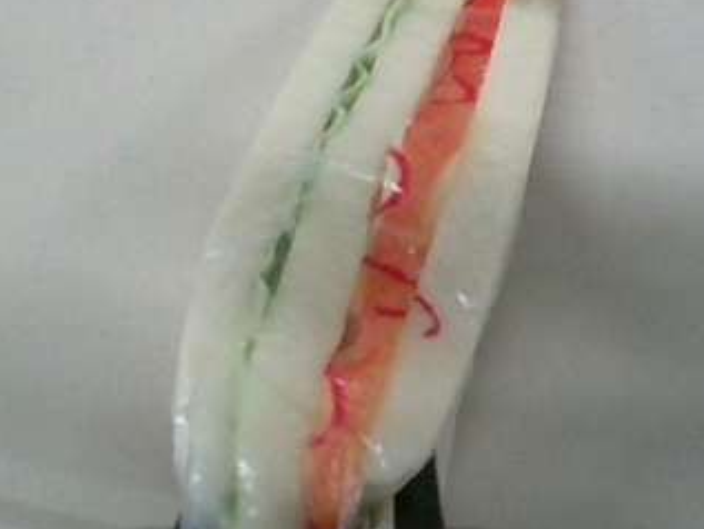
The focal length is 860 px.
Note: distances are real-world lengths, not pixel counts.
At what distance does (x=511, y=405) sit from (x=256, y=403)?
0.355 feet

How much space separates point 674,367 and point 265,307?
0.399 ft

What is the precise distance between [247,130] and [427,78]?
65mm

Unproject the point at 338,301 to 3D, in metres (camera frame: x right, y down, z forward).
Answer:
(-0.002, 0.005, 0.129)

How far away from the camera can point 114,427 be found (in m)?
0.234

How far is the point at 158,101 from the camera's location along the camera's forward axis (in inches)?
8.13

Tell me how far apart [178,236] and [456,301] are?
104 millimetres

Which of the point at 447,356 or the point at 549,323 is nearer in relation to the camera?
the point at 447,356

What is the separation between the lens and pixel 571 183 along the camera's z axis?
7.80 inches

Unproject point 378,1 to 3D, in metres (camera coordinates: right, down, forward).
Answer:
(0.006, -0.054, 0.172)

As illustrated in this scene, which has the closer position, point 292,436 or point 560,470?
point 292,436

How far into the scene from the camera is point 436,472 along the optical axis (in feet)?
0.477

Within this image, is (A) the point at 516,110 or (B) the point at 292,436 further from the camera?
(A) the point at 516,110

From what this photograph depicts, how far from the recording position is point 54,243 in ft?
0.725

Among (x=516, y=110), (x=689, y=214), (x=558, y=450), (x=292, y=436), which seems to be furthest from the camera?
(x=558, y=450)

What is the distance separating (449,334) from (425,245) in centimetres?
1.4

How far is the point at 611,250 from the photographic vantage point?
0.660 ft

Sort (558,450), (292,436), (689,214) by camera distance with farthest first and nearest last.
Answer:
(558,450) → (689,214) → (292,436)

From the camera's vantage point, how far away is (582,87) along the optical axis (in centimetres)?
19.2

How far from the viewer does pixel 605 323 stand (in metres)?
0.207

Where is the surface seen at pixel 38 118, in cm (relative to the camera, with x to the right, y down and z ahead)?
(-7.6, -3.6, 21.2)

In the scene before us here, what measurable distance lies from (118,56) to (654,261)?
5.35 inches

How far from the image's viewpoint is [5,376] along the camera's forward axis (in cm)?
23.4
